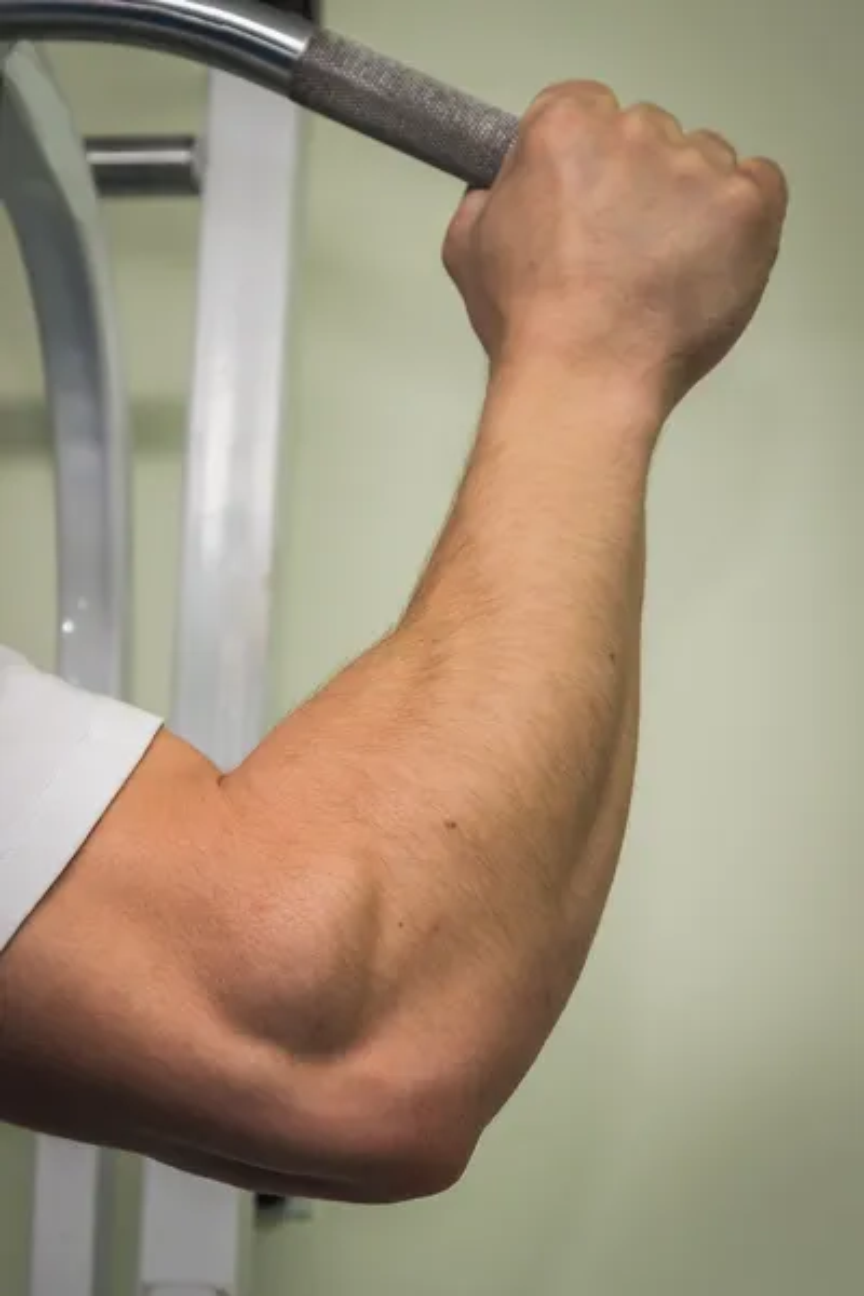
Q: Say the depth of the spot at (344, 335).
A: 120.1 centimeters
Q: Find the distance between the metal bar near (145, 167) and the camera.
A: 104.7 centimeters
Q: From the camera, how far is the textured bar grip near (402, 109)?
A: 72.4 centimeters
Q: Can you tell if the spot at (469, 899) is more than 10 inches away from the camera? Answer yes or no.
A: Yes
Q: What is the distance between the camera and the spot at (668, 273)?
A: 70.2 centimeters
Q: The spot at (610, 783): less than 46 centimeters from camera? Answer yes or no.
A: No
